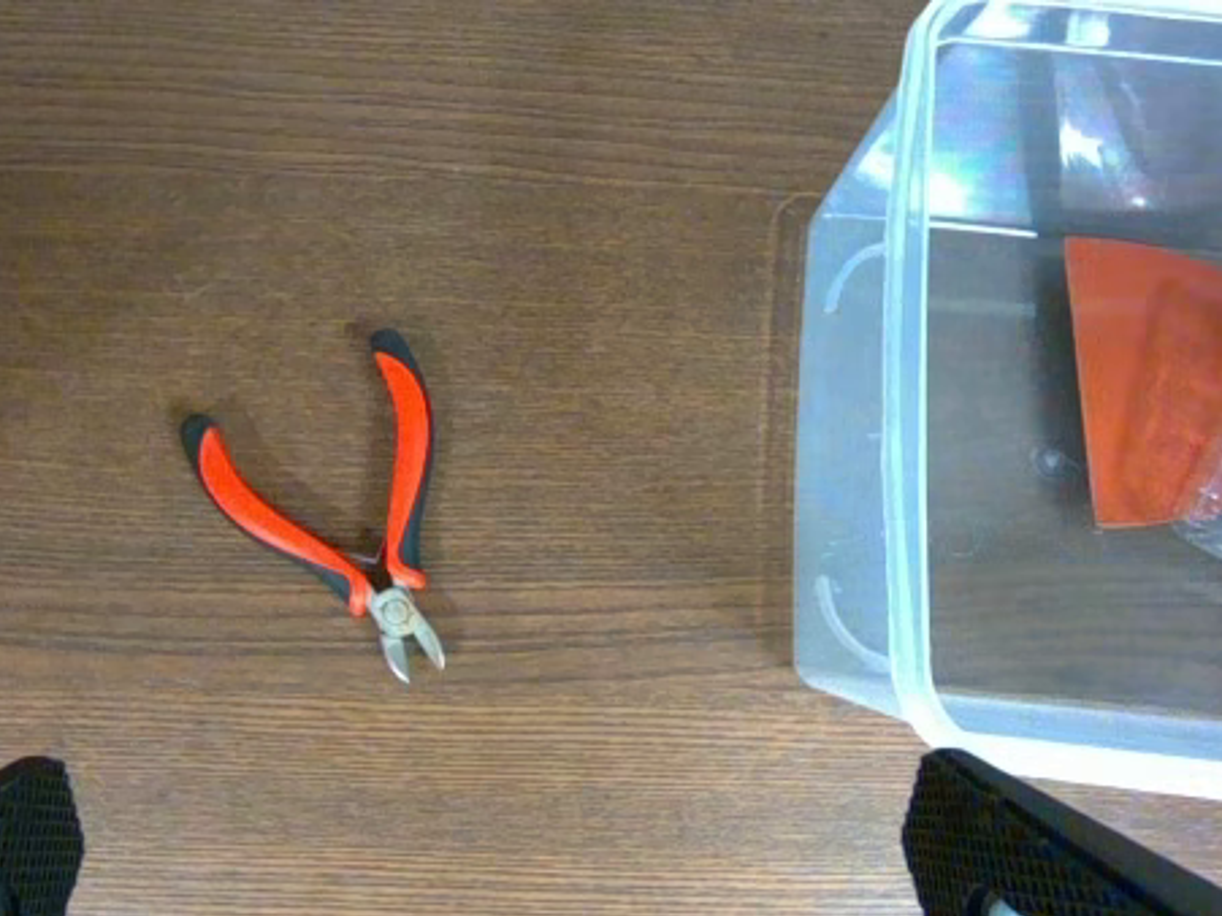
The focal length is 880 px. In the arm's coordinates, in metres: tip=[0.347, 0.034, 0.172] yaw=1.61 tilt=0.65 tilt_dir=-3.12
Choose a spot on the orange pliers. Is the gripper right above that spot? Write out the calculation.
Orange pliers: pixel (377, 594)
Going straight down, the gripper lands at: (487, 710)
Offset right in the picture: about -0.034 m
Offset up in the picture: about 0.034 m
Picture right, in the arm's axes = (cos(yaw), sin(yaw)) = (cos(1.61), sin(1.61)) = (-0.039, 0.999)
Picture up, in the arm's axes = (-sin(yaw), cos(yaw)) = (-0.999, -0.039)
Move = offset right * picture right + offset up * picture up = -0.034 * (-0.039, 0.999) + 0.034 * (-0.999, -0.039) = (-0.033, -0.035) m
New position = tip + move = (0.347, 0.034) + (-0.033, -0.035) = (0.314, -0.001) m
Length of the move = sqrt((-0.033)^2 + (-0.035)^2) = 0.048 m
Lined up (within 0.02 m)? 0.048 >= 0.02, so no
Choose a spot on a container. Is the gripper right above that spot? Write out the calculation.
Container: pixel (1077, 651)
Going straight down, the gripper lands at: (487, 710)
Offset right in the picture: about 0.191 m
Offset up in the picture: about 0.019 m
Picture right, in the arm's axes = (cos(yaw), sin(yaw)) = (cos(1.61), sin(1.61)) = (-0.039, 0.999)
Picture up, in the arm's axes = (-sin(yaw), cos(yaw)) = (-0.999, -0.039)
Move = offset right * picture right + offset up * picture up = 0.191 * (-0.039, 0.999) + 0.019 * (-0.999, -0.039) = (-0.026, 0.190) m
New position = tip + move = (0.347, 0.034) + (-0.026, 0.190) = (0.321, 0.224) m
Length of the move = sqrt((-0.026)^2 + 0.190^2) = 0.192 m
Lined up (within 0.02 m)? 0.192 >= 0.02, so no
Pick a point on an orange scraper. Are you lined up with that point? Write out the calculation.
Orange scraper: pixel (1166, 310)
Going straight down, the gripper lands at: (487, 710)
Offset right in the picture: about 0.233 m
Offset up in the picture: about 0.134 m
Picture right, in the arm's axes = (cos(yaw), sin(yaw)) = (cos(1.61), sin(1.61)) = (-0.039, 0.999)
Picture up, in the arm's axes = (-sin(yaw), cos(yaw)) = (-0.999, -0.039)
Move = offset right * picture right + offset up * picture up = 0.233 * (-0.039, 0.999) + 0.134 * (-0.999, -0.039) = (-0.143, 0.228) m
New position = tip + move = (0.347, 0.034) + (-0.143, 0.228) = (0.204, 0.262) m
Length of the move = sqrt((-0.143)^2 + 0.228^2) = 0.269 m
Lined up (within 0.02 m)? 0.269 >= 0.02, so no
